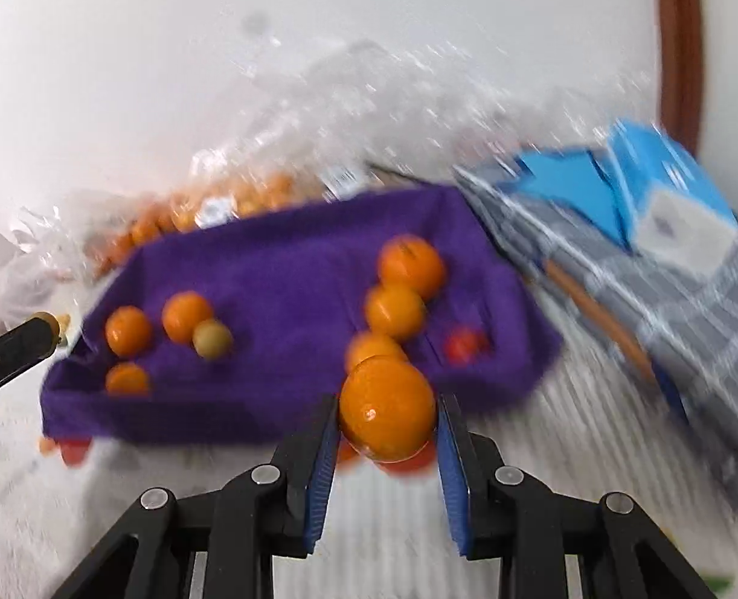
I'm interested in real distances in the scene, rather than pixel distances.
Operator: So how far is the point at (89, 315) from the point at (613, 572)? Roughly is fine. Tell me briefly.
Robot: That's roughly 37 cm.
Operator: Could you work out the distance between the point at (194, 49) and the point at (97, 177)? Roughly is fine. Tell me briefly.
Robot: About 26 cm.
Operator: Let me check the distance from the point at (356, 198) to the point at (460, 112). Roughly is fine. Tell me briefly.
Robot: I get 18 cm.
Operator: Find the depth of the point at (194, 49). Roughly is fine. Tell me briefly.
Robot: Close to 36 cm.
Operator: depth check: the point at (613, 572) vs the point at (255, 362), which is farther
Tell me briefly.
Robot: The point at (255, 362), I'd say.
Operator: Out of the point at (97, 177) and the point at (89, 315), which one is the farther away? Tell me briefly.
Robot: It would be the point at (97, 177).
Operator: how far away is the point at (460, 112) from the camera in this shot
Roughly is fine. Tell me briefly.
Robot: It's about 38 cm away.
